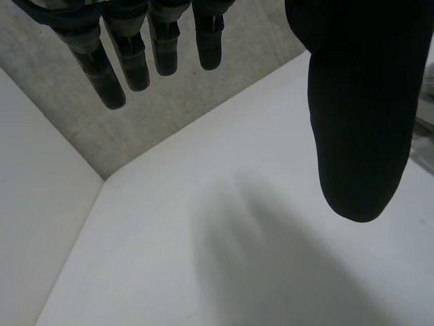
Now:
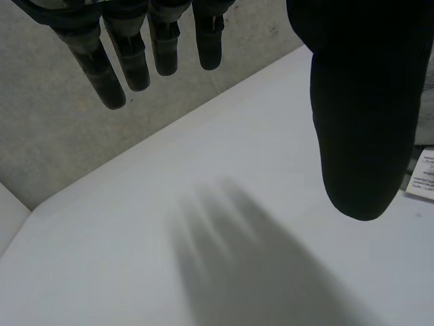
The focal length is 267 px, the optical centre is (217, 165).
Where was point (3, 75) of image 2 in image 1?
out of view
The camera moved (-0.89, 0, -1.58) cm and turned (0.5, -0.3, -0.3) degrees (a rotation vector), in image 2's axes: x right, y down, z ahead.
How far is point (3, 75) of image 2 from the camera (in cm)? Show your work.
Match in image 1: out of view, so can't triangulate
Depth by eye ~ 56.4 cm
